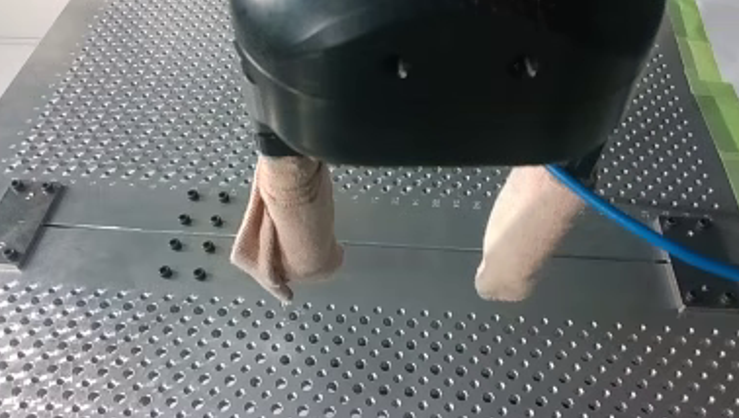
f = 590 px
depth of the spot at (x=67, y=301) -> 51.2 centimeters
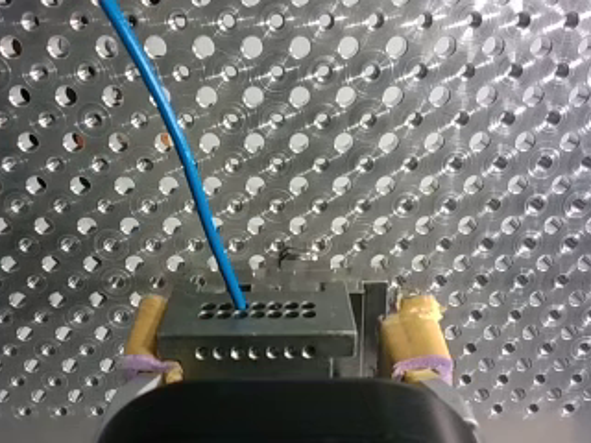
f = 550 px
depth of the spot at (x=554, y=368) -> 32.0 centimeters
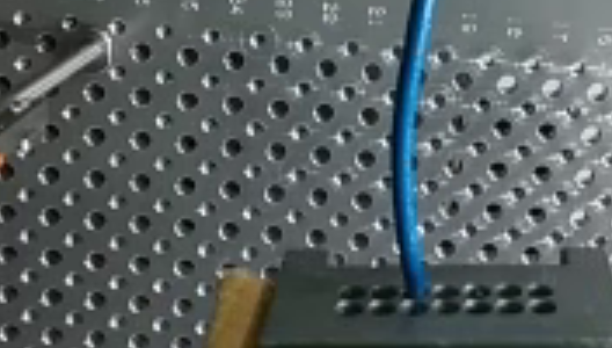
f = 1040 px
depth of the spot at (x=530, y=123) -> 46.1 centimeters
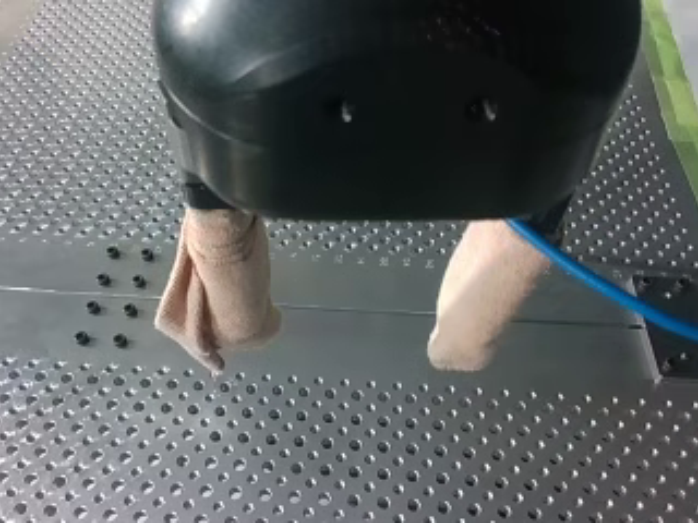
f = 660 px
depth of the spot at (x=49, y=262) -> 56.8 centimeters
